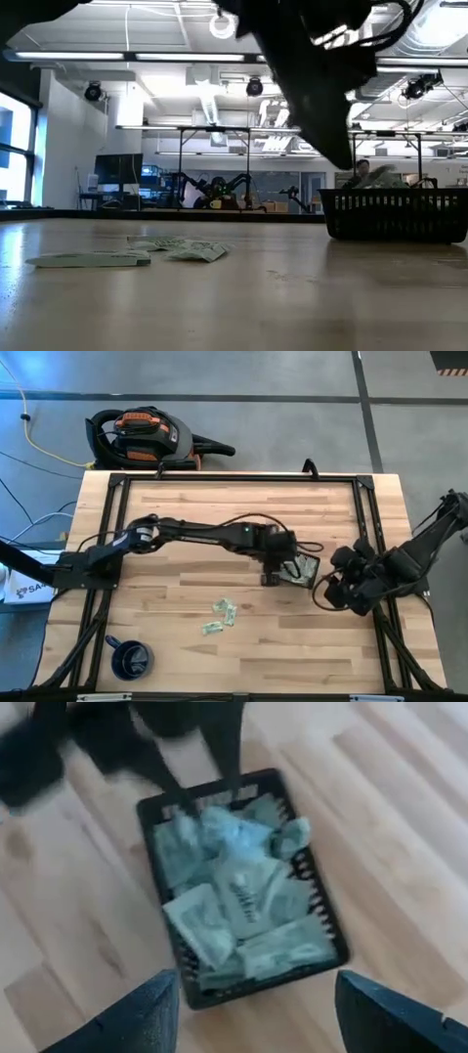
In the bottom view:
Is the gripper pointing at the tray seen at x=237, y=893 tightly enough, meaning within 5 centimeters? yes
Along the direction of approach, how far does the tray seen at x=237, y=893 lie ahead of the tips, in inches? approximately 6.6 inches
